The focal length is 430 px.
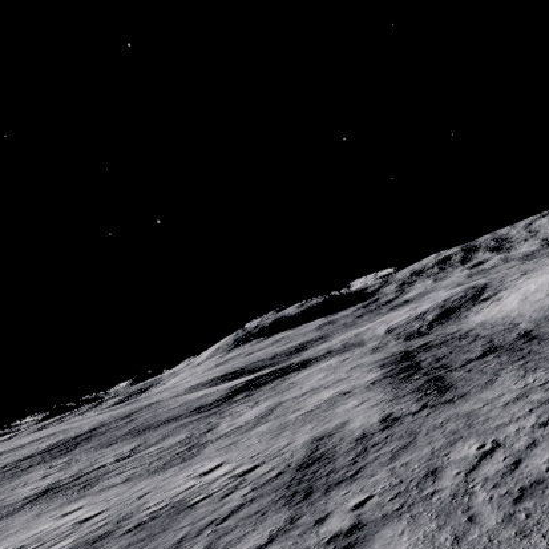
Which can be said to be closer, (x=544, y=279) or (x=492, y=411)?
(x=492, y=411)

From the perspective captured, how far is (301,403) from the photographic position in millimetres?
26573

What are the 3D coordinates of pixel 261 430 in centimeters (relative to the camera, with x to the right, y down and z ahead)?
(-63, 889, 2379)

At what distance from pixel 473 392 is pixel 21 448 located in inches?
2250

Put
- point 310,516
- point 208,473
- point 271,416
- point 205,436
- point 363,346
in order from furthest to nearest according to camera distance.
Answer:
point 363,346, point 205,436, point 271,416, point 208,473, point 310,516

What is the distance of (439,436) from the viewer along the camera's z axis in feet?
43.6

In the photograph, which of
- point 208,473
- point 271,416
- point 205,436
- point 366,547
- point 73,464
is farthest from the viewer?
point 73,464

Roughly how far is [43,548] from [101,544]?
4.03 meters

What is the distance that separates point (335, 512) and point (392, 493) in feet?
5.29

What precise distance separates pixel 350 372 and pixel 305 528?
67.7 feet

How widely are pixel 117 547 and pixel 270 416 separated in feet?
41.0

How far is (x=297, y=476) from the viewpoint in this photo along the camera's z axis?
14.7m

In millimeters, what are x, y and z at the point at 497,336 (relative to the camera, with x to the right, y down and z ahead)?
(14345, 4091, 25300)

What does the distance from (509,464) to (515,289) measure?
3716cm

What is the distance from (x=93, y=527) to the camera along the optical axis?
1817 centimetres

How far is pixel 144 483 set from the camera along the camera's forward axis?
22.2m

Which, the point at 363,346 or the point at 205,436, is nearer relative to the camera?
the point at 205,436

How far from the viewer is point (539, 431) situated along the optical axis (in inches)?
427

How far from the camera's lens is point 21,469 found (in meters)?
41.2

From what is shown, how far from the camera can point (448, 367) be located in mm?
22223

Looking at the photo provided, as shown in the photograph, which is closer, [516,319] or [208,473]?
[208,473]

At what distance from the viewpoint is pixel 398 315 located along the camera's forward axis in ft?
192

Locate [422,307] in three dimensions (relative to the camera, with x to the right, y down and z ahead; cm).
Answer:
(2035, 478, 5571)
